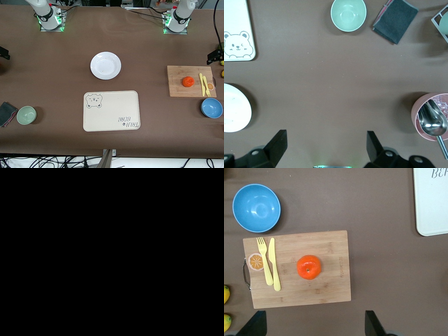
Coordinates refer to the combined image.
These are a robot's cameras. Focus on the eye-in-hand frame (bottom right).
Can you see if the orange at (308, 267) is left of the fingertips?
yes
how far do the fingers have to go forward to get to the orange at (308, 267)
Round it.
approx. 13 inches
